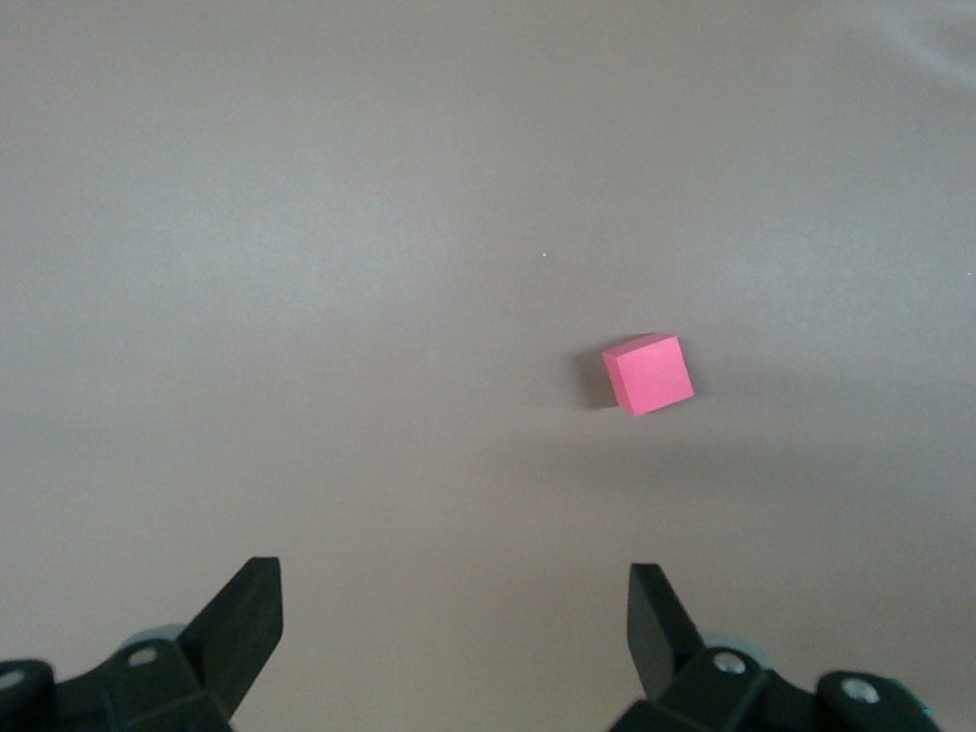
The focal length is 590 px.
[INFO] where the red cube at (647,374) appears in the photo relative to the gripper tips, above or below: above
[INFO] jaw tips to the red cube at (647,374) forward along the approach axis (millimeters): 382
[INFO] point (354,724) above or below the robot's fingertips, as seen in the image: below
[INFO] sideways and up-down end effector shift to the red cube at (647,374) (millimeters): 151 to the right; 27 up
